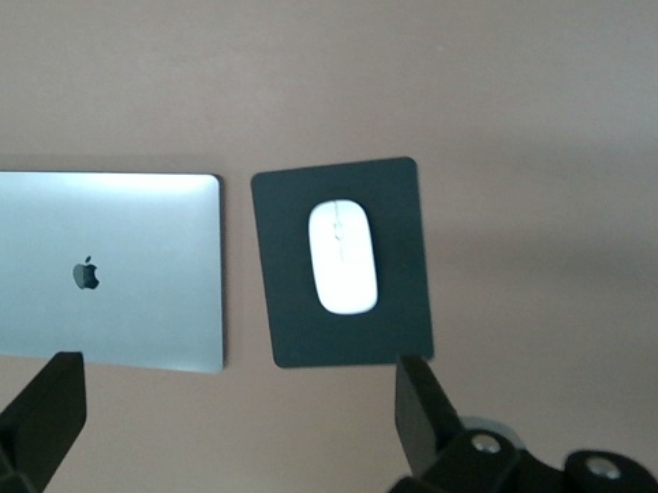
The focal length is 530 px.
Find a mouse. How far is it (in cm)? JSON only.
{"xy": [343, 257], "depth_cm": 51.0}
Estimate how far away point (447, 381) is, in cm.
53.1
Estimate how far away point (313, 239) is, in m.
0.514
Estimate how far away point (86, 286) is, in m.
0.574
